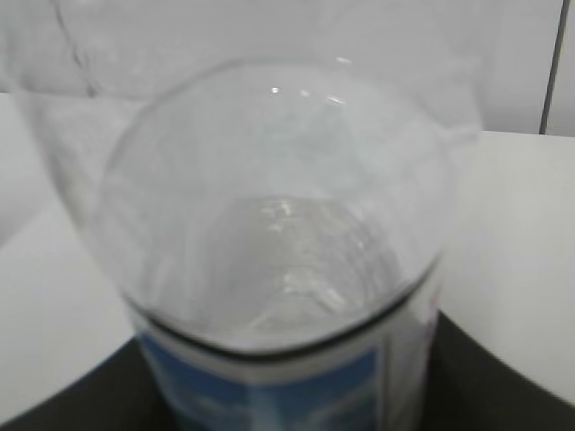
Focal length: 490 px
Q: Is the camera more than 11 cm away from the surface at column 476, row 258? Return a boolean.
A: true
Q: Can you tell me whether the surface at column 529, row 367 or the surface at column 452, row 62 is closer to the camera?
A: the surface at column 529, row 367
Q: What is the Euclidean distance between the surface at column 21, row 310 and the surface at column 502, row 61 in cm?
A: 32.6 cm
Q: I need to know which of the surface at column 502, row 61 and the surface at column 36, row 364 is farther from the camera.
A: the surface at column 502, row 61
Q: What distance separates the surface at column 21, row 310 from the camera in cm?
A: 27.8 cm
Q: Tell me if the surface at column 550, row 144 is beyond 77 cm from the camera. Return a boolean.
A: false
